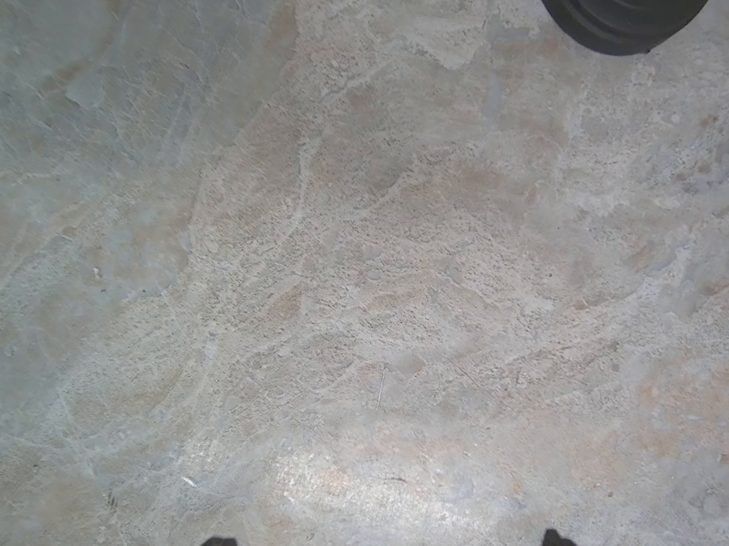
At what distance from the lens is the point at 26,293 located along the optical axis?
0.679ft

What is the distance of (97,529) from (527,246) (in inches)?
10.87

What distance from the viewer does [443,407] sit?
225mm

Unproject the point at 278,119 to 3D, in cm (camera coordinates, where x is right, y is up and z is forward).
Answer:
(-4.2, 7.0, 21.4)

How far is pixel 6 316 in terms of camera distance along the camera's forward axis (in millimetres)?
206

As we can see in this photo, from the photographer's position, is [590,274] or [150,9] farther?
[590,274]

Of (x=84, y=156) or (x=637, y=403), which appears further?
(x=637, y=403)

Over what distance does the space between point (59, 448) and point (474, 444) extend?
223 mm

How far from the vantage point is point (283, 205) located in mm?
216

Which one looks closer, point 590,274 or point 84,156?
point 84,156

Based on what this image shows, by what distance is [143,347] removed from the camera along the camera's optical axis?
0.211 metres

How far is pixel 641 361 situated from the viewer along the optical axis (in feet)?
0.772

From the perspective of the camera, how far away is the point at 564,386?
0.231 metres

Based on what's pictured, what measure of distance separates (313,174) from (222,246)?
0.189ft

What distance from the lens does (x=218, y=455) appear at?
215 mm

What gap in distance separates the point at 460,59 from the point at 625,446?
0.783 ft

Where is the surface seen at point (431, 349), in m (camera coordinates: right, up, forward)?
(0.038, -0.042, 0.224)

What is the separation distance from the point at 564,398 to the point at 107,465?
0.259 metres

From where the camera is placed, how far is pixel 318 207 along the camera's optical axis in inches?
8.54

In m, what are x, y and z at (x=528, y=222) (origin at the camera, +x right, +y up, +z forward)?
(0.094, 0.026, 0.226)

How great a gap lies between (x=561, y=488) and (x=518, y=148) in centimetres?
19.5
